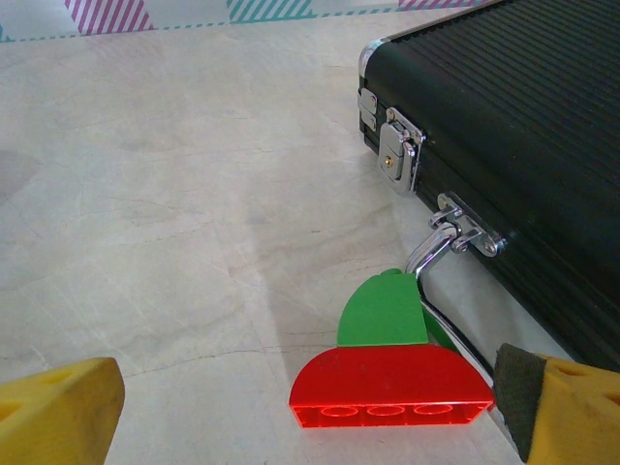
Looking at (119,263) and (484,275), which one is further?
(119,263)

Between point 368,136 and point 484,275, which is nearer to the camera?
point 484,275

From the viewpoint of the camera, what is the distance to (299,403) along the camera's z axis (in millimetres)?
122

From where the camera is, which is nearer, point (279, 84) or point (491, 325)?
point (491, 325)

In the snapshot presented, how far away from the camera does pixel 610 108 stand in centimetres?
13.9

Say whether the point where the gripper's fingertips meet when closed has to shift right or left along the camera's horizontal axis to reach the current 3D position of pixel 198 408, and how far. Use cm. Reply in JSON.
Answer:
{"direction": "left", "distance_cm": 4.5}

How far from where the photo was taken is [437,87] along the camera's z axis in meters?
0.161

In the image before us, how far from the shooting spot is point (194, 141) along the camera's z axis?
0.869 ft

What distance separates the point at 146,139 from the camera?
0.893 ft

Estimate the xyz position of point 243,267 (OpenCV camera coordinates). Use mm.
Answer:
(-32, 17, 195)

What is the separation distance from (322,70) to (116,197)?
0.183 m

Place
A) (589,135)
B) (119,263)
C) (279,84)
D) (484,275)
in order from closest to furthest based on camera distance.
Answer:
(589,135)
(484,275)
(119,263)
(279,84)

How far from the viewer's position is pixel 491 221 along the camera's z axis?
0.488ft

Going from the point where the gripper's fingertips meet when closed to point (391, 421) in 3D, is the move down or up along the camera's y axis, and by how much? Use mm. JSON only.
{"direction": "down", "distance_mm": 34}

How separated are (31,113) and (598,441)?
396mm

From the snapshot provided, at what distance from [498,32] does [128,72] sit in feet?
0.985

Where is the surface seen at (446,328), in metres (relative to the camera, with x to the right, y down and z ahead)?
(0.050, 0.034, 0.136)

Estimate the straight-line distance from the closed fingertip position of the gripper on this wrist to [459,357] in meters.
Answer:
0.059

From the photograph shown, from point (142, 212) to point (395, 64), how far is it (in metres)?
0.163

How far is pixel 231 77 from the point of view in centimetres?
31.3

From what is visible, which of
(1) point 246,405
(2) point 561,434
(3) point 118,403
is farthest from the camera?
(1) point 246,405

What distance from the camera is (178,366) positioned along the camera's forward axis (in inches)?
6.56

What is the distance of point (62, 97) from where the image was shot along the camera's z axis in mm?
323

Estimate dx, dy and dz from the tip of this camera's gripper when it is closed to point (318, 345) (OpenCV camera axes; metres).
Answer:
(0.004, 0.014, 0.073)

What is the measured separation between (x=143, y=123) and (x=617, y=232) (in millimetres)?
288

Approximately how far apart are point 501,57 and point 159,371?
205 millimetres

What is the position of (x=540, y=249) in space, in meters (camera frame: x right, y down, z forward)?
(0.082, 0.005, 0.133)
